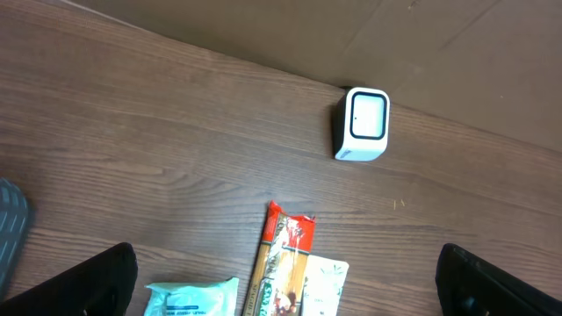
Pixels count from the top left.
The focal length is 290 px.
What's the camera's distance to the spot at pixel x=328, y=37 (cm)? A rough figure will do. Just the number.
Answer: 50
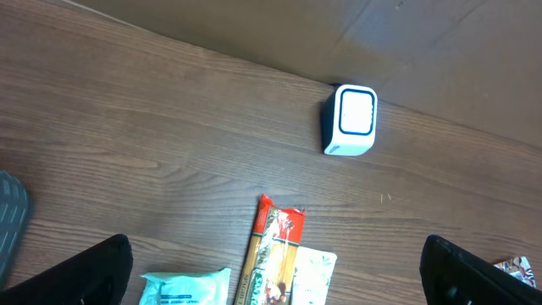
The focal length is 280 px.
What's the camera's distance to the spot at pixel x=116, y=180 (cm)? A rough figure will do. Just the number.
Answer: 45
